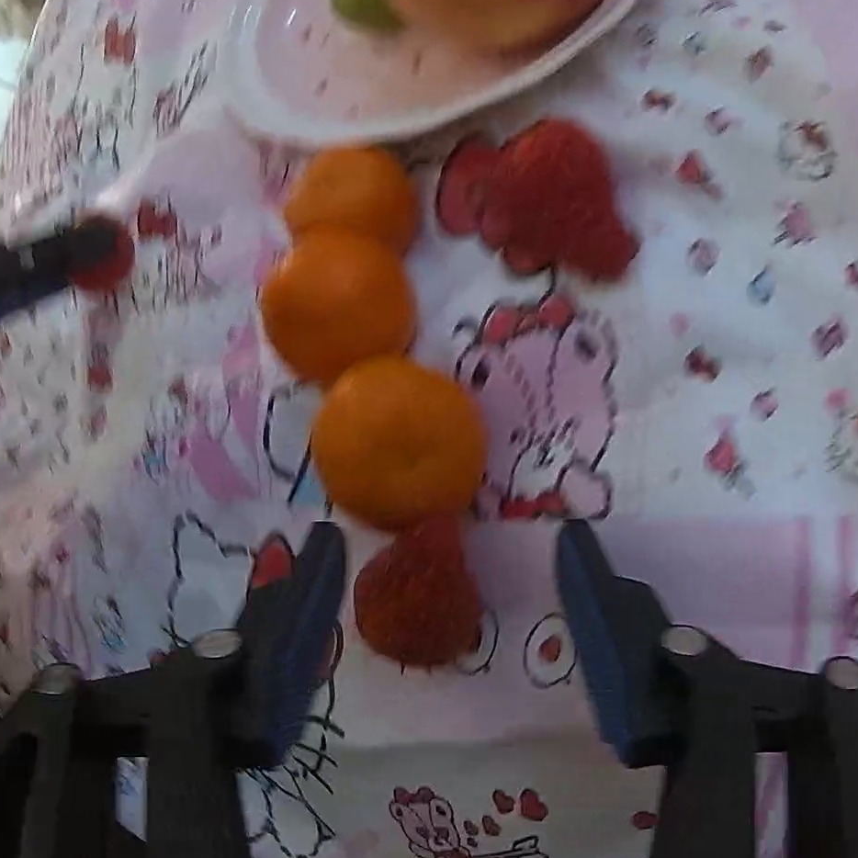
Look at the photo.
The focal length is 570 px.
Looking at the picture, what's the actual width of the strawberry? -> 1.2 in
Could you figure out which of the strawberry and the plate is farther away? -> the plate
